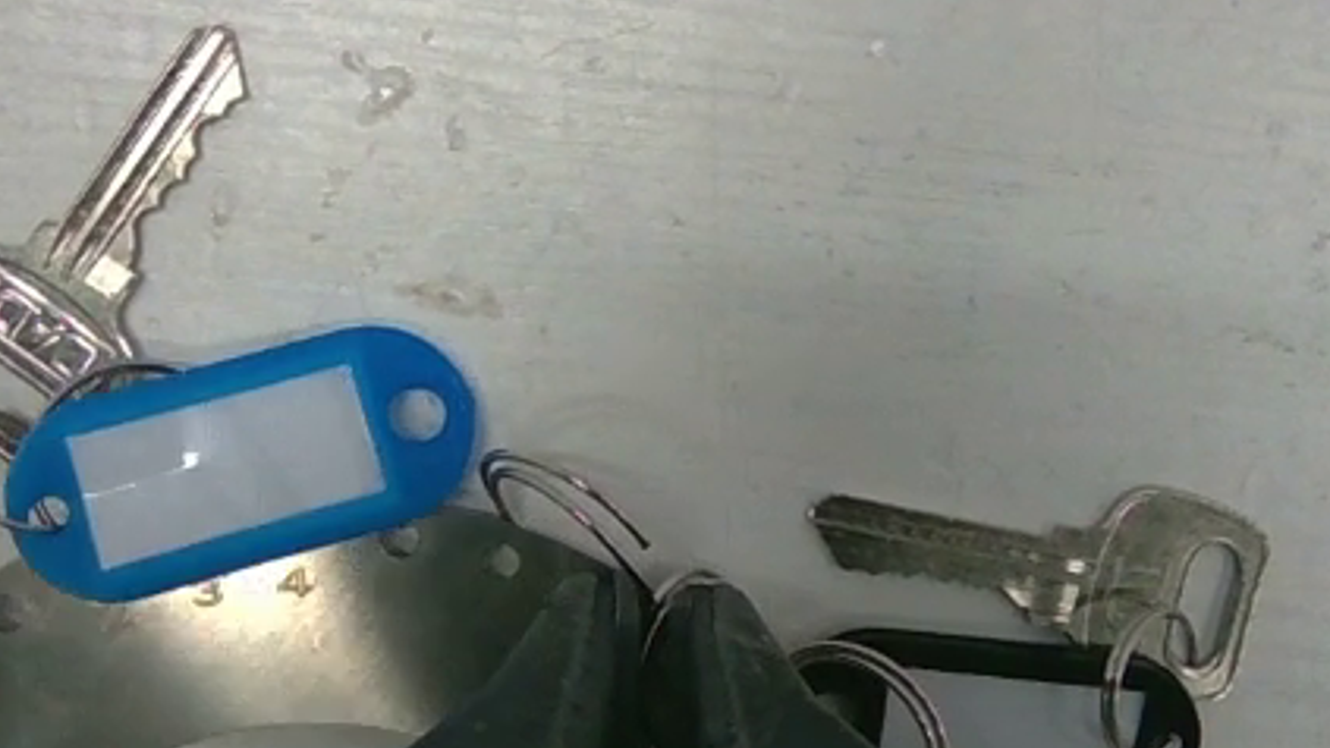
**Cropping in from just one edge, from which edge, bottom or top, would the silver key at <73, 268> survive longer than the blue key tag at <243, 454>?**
Bottom.

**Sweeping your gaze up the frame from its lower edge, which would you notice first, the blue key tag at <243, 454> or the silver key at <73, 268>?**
The blue key tag.

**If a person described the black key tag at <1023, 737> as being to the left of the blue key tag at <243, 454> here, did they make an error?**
Yes.

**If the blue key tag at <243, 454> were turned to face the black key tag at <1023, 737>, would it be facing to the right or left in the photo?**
Right.

